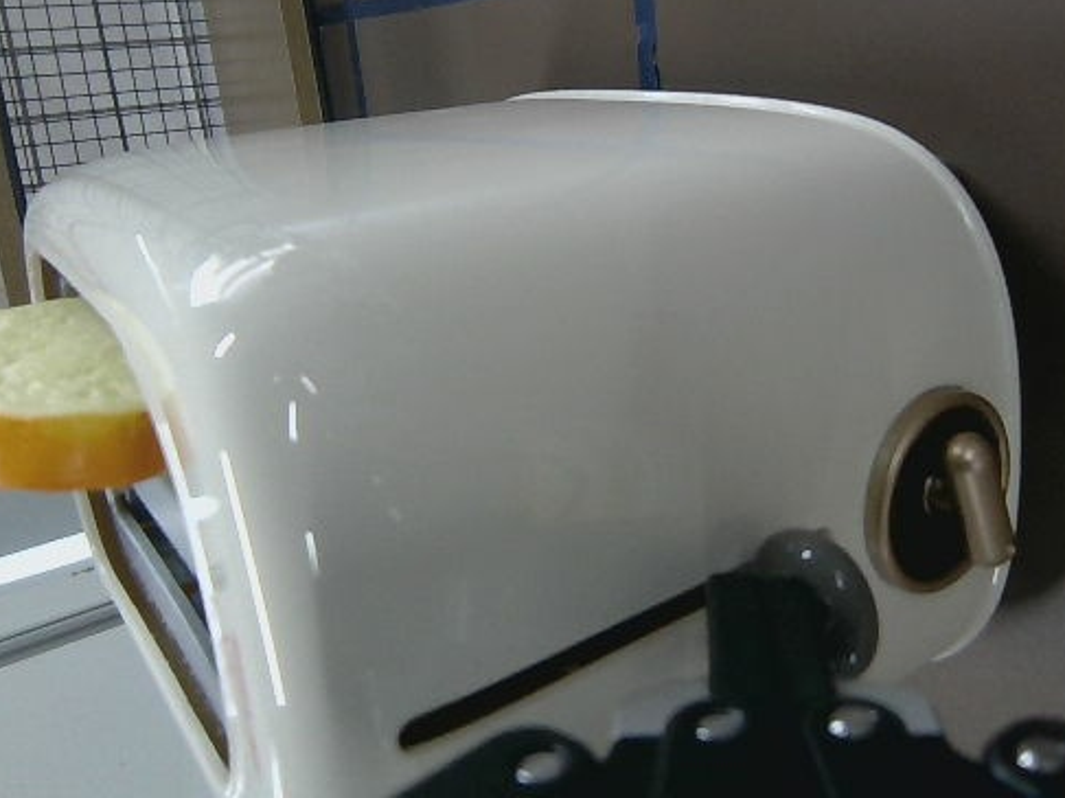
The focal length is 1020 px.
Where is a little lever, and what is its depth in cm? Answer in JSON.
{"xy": [814, 588], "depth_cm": 15.4}
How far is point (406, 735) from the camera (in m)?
0.138
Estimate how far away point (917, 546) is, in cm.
19.0
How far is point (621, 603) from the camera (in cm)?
15.5
